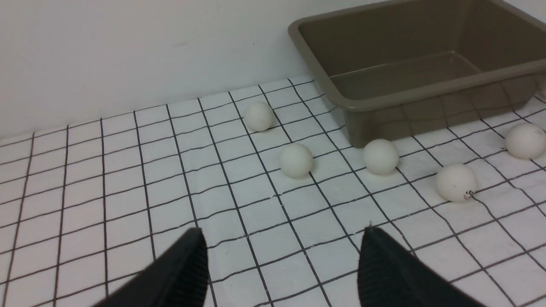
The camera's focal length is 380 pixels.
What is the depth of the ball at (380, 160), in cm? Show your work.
Physical size ≈ 4.1 cm
Opposite edges: (380, 139), (380, 175)
Apparent size = 175 - 139 = 36 px
Depth = focal length × physical size / apparent size = 380 × 4.1 / 36 = 43.3 cm
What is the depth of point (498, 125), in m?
0.506
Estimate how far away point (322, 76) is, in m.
0.451
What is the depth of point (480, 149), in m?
0.475
